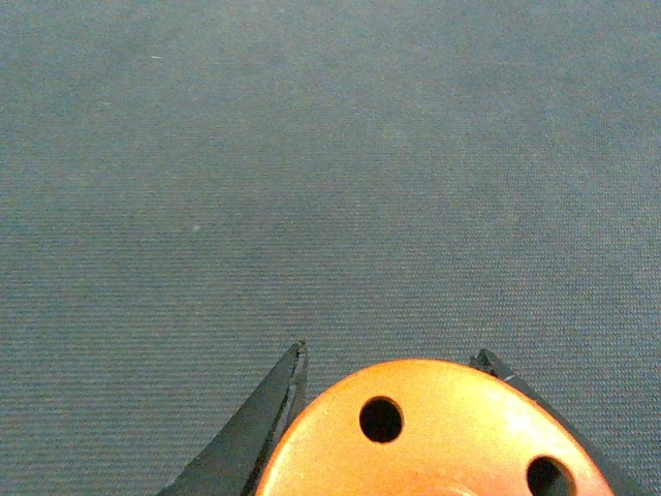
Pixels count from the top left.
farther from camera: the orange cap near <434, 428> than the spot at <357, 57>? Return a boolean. False
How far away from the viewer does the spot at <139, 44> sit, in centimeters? 28.2 cm
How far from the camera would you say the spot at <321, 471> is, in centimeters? 5.9 cm
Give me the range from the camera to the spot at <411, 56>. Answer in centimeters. 27.9 cm
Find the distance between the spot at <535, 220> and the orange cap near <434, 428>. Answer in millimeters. 176 mm
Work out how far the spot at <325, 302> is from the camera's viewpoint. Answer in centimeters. 18.5 cm
